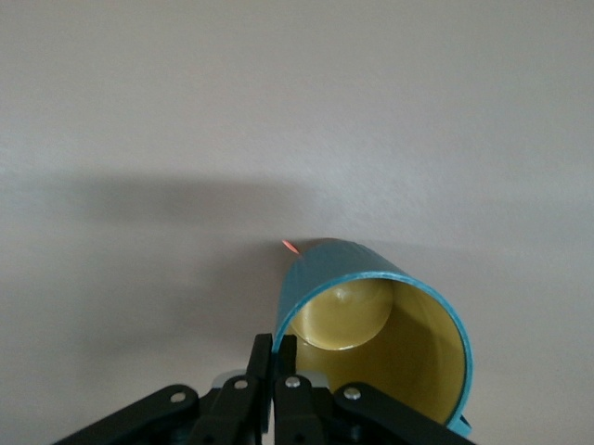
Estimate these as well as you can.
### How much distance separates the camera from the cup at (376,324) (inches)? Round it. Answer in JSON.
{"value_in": 9}

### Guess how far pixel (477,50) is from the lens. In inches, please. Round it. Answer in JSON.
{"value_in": 9}

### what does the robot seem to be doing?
gripping a mug by its rim

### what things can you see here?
a blue mug with a yellow inside, black gripper fingers, a small bit of something pinkish-red behind the mug, and a plain greyish surface.

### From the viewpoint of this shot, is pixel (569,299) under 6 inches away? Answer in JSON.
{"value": false}

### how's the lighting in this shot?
it's fairly dim and soft, with blurry shadows on the surface.

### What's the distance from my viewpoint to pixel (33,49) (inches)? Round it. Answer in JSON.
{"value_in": 9}

